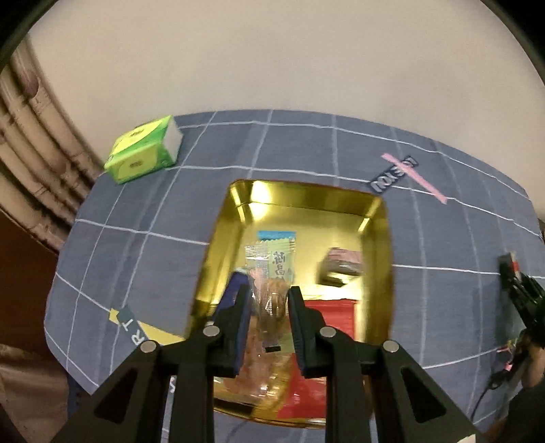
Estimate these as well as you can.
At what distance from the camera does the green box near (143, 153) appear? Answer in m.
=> It's about 0.281 m away.
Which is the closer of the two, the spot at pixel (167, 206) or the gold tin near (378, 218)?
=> The gold tin near (378, 218) is the nearer one.
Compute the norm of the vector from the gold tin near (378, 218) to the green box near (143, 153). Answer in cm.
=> Just about 35.8 cm.
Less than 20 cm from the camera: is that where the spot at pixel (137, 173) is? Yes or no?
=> No
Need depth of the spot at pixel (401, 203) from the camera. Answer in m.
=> The spot at pixel (401, 203) sits about 0.253 m away.
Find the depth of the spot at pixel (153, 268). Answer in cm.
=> The spot at pixel (153, 268) sits about 24.0 cm away.
